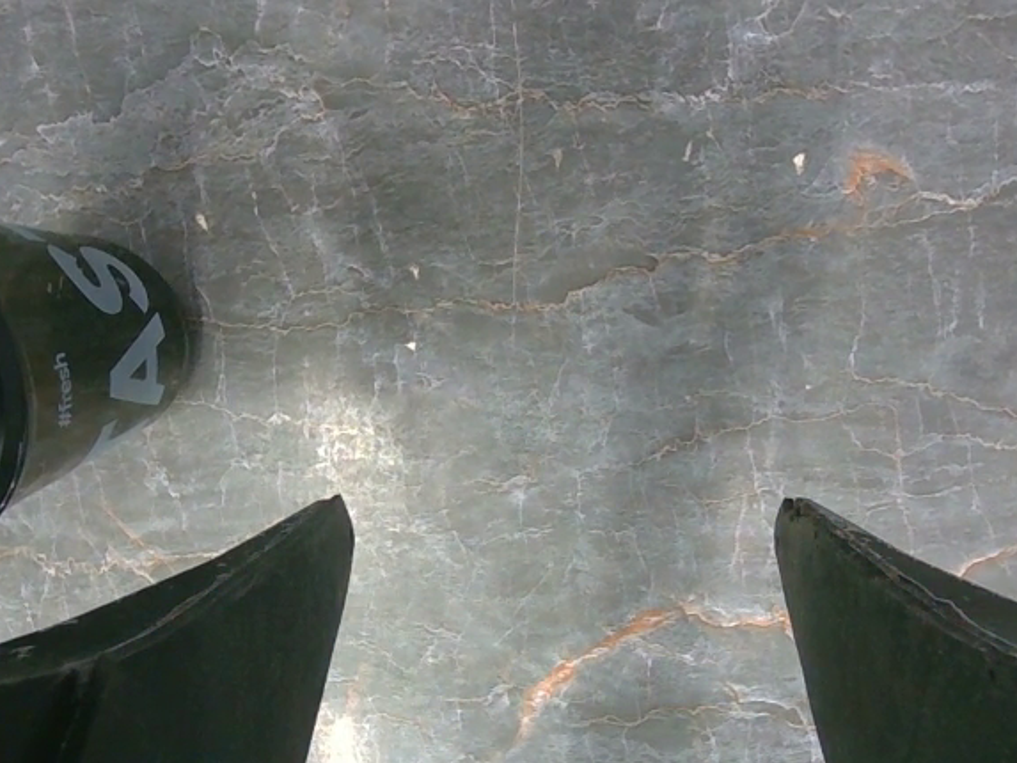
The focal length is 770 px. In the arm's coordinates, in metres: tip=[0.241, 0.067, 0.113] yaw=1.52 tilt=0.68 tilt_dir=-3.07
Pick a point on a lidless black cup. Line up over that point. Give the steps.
Lidless black cup: at (11, 341)
Going straight down, the gripper lands at: (595, 410)
Offset right in the picture ≈ -0.125 m
Offset up in the picture ≈ 0.031 m
Picture right, in the arm's axes = (cos(yaw), sin(yaw)) = (cos(1.52), sin(1.52)) = (0.051, 0.999)
Picture up, in the arm's axes = (-sin(yaw), cos(yaw)) = (-0.999, 0.051)
Move = offset right * picture right + offset up * picture up = -0.125 * (0.051, 0.999) + 0.031 * (-0.999, 0.051) = (-0.037, -0.123) m
Goal = tip + move = (0.241, 0.067) + (-0.037, -0.123) = (0.204, -0.056) m
Distance to move = sqrt((-0.037)^2 + (-0.123)^2) = 0.128 m
Lined up before the move (within 0.02 m)? 0.128 >= 0.02, so no
